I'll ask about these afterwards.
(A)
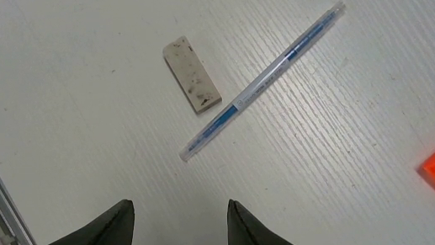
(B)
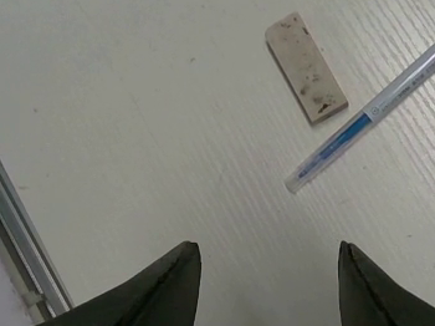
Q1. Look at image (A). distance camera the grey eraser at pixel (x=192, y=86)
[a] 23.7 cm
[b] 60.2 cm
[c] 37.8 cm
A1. a

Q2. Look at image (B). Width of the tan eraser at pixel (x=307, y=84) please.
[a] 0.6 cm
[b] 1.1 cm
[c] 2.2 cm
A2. c

